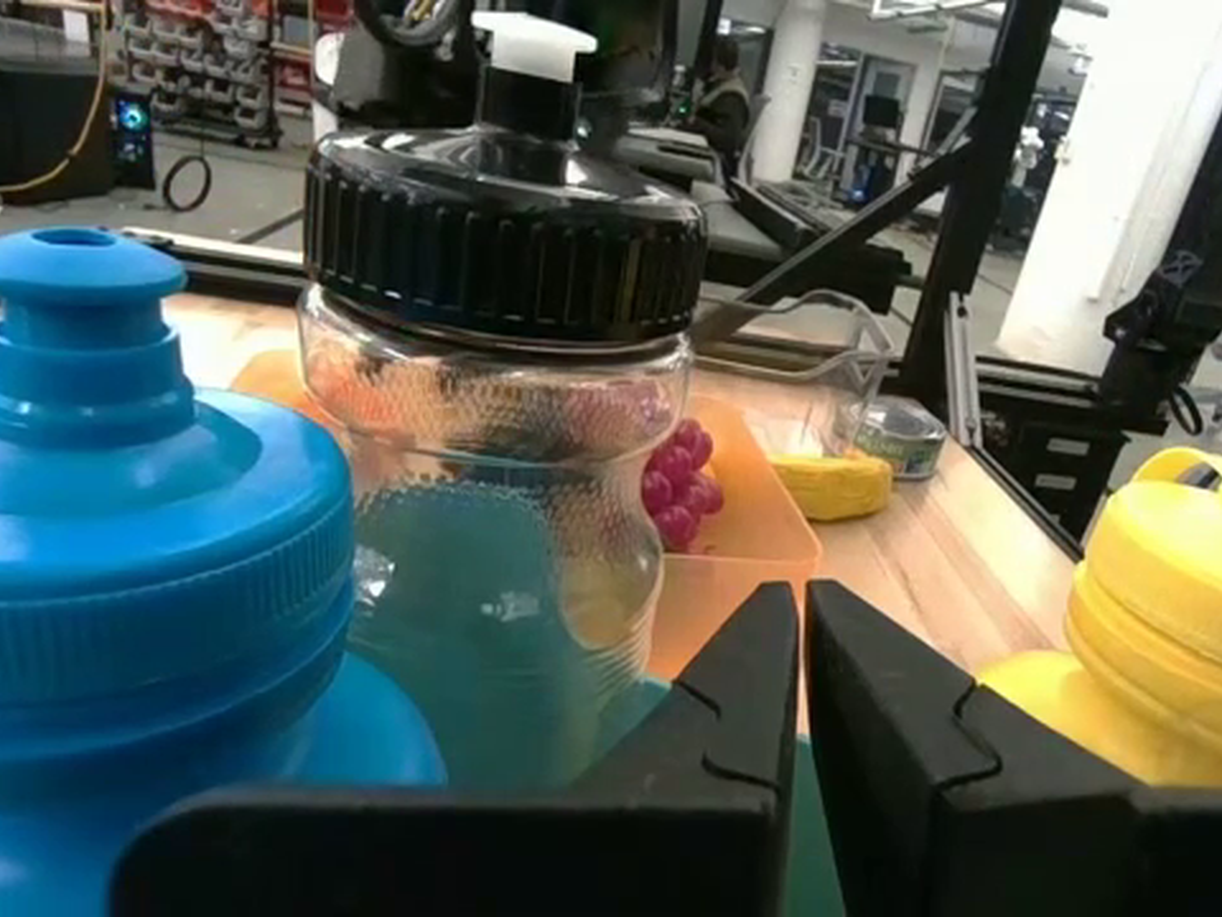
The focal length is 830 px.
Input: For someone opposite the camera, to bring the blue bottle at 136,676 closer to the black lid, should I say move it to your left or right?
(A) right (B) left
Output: B
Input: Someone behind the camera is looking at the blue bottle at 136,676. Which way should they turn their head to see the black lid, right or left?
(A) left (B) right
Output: B
